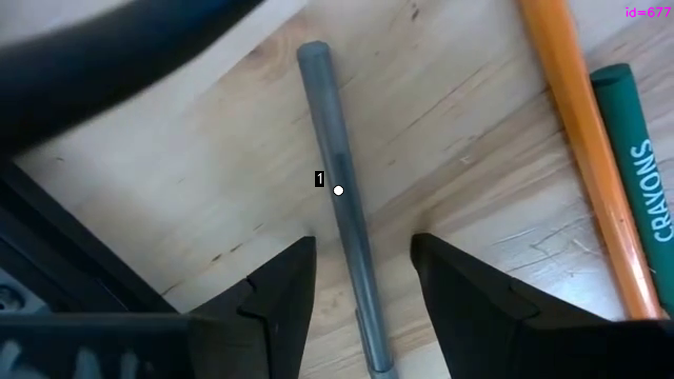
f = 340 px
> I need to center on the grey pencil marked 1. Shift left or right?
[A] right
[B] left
[B] left
